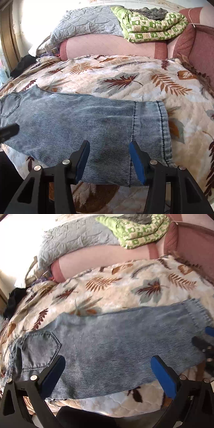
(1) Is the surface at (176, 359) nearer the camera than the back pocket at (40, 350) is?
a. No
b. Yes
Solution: b. Yes
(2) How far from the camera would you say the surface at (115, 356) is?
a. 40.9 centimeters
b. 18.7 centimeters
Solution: b. 18.7 centimeters
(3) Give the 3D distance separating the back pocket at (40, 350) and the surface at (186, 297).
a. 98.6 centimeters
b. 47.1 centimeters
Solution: b. 47.1 centimeters
